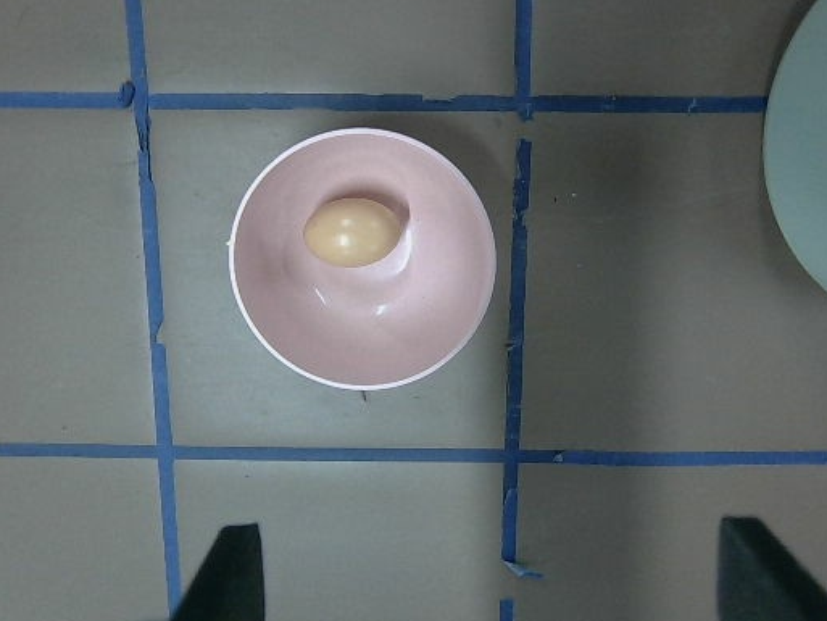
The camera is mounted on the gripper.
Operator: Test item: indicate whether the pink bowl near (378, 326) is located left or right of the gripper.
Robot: Left!
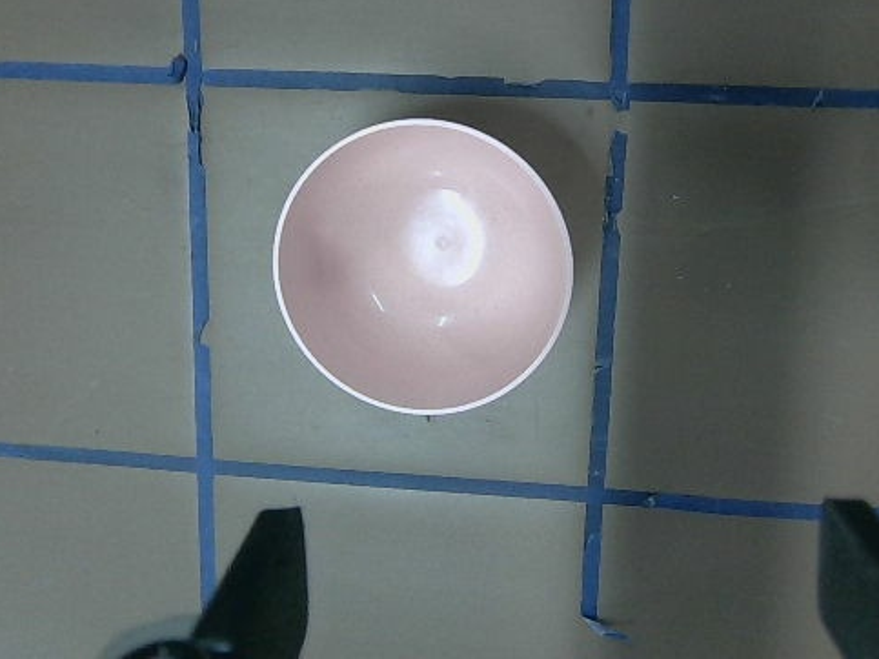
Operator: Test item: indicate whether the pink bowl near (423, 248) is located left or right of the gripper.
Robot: Left!
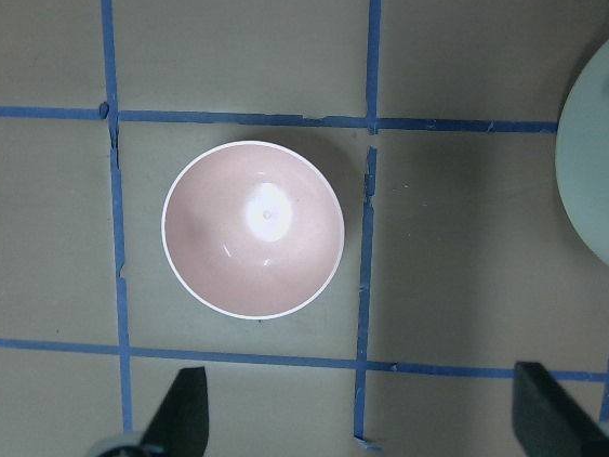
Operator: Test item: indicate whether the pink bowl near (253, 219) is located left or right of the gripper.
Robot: Left!
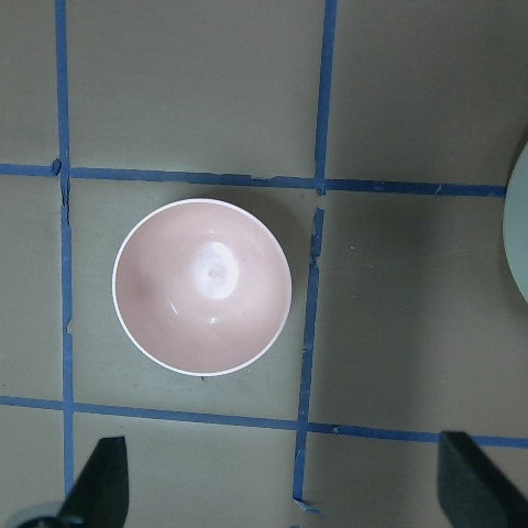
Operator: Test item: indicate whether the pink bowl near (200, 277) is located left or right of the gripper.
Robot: Left!
